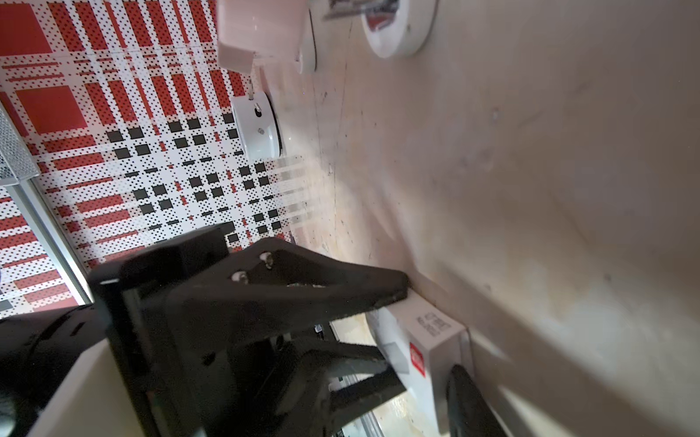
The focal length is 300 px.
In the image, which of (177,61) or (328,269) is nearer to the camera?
(328,269)

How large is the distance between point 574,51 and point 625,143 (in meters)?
0.015

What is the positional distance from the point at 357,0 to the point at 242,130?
36.8cm

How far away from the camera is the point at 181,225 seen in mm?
712

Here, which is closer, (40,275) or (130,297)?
(130,297)

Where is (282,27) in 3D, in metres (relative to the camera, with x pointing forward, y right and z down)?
(0.063, -0.014, -0.037)

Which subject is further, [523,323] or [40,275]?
[40,275]

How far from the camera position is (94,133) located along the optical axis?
2.023ft

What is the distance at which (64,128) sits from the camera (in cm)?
60.1

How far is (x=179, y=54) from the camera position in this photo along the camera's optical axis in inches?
24.54

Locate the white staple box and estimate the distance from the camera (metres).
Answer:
[435, 339], 0.090 metres

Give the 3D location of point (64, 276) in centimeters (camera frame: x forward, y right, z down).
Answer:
(64.5, -55.3, 10.8)

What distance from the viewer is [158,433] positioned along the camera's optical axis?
11.3 centimetres

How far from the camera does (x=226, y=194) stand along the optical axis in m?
0.724

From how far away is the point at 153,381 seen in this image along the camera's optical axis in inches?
4.28

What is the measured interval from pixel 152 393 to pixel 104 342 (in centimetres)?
2.3

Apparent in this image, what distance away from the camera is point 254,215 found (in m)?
0.758

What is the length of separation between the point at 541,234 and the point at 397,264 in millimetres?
79
